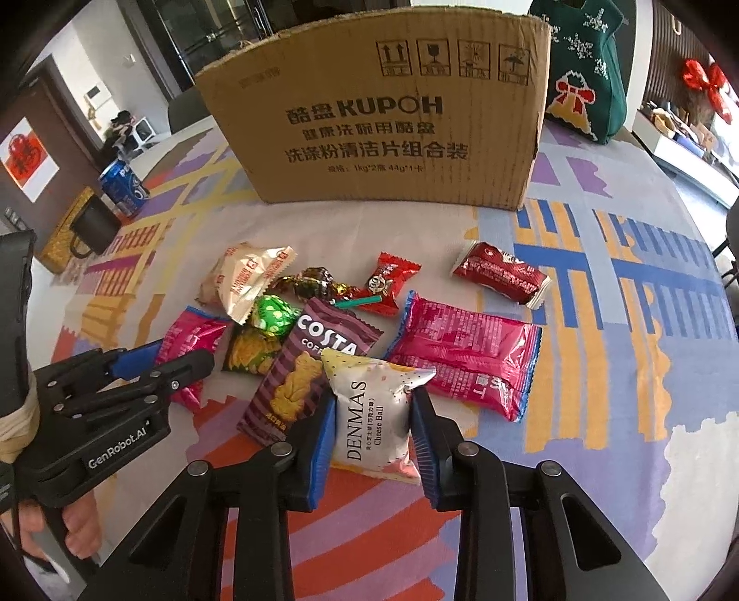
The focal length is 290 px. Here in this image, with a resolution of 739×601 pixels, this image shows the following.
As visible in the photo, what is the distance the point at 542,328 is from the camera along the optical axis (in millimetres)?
151

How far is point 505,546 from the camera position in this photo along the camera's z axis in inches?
1.60

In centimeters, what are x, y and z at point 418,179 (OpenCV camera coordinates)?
(3.3, -10.1, 18.8)

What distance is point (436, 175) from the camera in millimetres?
181

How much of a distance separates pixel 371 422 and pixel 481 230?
15.5 cm

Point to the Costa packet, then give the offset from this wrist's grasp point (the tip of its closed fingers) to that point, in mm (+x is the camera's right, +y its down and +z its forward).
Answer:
(304, 370), offset (-37, -10, 15)

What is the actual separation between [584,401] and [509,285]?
0.083 m

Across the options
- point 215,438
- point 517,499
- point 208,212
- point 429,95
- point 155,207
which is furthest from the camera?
point 155,207

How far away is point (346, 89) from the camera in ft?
0.422

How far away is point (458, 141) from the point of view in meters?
0.148

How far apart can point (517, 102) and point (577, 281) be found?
0.123 meters

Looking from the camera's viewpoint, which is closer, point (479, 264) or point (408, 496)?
point (408, 496)

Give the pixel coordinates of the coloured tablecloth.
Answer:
(623, 323)

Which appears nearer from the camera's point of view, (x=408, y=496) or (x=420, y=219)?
(x=408, y=496)

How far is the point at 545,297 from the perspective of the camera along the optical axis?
6.25 inches

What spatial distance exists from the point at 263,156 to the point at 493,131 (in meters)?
0.171

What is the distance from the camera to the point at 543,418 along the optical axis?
0.129 meters

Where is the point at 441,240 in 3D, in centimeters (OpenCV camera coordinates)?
(4.8, -5.5, 19.2)

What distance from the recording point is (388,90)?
126 millimetres
